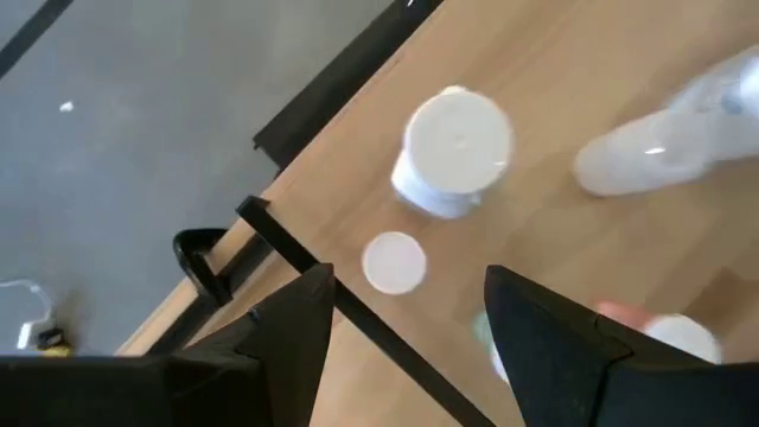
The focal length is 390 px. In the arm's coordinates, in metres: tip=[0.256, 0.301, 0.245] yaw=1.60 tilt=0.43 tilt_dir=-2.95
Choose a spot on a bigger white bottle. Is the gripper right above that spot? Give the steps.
Bigger white bottle: at (623, 159)
Going straight down, the gripper lands at: (415, 264)
Offset right in the image ~ 0.096 m
Offset up in the image ~ 0.049 m
Image right, in the arm's axes = (cos(yaw), sin(yaw)) = (cos(1.60), sin(1.60)) = (-0.029, 1.000)
Image up, in the arm's axes = (-sin(yaw), cos(yaw)) = (-1.000, -0.029)
Move = offset right * image right + offset up * image up = 0.096 * (-0.029, 1.000) + 0.049 * (-1.000, -0.029) = (-0.052, 0.095) m
New position = tip + move = (0.256, 0.301) + (-0.052, 0.095) = (0.204, 0.396) m
Length of the move = sqrt((-0.052)**2 + 0.095**2) = 0.108 m
Lined up (within 0.02 m)? 0.108 >= 0.02, so no
